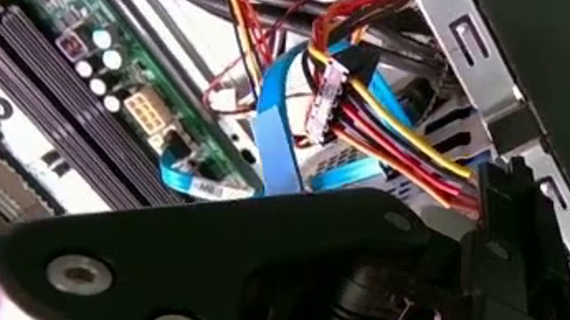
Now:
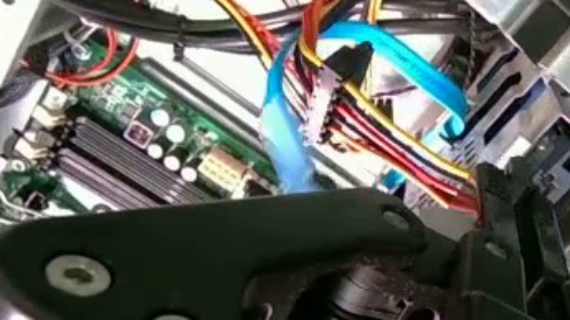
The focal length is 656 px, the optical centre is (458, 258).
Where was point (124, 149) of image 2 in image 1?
[51, 55]
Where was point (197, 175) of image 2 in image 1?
[120, 108]
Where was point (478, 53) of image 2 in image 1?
[438, 99]
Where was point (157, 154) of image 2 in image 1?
[86, 73]
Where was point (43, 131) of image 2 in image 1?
out of view
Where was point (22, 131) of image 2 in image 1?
out of view
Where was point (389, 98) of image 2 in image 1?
hidden
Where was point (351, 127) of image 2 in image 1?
moved
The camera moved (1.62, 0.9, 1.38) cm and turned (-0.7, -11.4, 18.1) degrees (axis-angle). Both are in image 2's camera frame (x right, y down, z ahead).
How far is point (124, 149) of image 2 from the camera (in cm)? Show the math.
Same point in image 1: (51, 55)
Lens distortion: too large to triangulate
Depth by eye ≈ 31.7 cm
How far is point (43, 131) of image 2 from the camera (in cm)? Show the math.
Same point in image 1: out of view, so can't triangulate
Depth by eye ≈ 29.9 cm
